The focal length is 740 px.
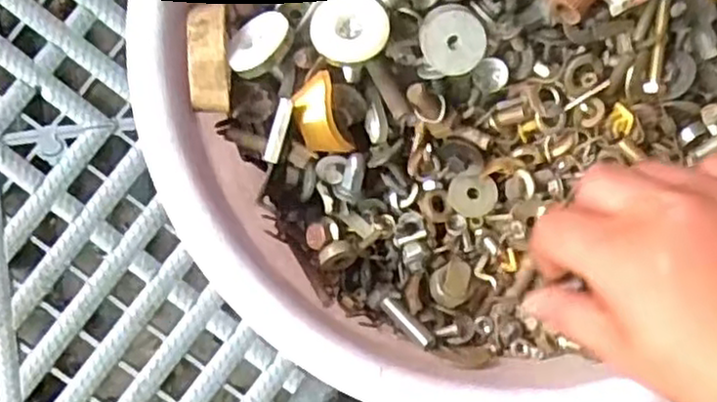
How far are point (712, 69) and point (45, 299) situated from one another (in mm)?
401

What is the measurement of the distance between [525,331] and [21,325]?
0.982 ft

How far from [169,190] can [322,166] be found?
78 millimetres

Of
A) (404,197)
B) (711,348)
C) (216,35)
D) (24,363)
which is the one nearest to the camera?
(711,348)

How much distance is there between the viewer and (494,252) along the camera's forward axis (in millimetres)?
383

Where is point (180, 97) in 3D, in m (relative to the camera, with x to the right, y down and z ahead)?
(-0.083, -0.048, 0.345)

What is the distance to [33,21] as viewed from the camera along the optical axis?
0.464 metres

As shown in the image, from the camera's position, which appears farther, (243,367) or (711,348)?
(243,367)

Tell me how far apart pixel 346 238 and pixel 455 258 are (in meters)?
0.057

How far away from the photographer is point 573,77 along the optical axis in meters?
0.353

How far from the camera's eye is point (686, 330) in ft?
0.903

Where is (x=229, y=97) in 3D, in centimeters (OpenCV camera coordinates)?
(-6.1, -4.9, 34.8)

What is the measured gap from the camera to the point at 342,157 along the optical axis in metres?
0.369

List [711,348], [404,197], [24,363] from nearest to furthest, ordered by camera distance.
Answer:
[711,348], [404,197], [24,363]

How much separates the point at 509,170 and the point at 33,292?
0.294 metres

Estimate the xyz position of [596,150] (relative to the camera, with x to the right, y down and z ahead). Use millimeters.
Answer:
(119, -25, 372)

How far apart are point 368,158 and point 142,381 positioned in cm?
20.9

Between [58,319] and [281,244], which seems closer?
[281,244]

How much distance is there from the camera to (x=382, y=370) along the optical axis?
335mm

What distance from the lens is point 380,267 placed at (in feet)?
1.267

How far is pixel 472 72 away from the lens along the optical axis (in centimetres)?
35.6

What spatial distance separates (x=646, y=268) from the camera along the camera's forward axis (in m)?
0.280

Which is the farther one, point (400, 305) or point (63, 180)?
point (63, 180)
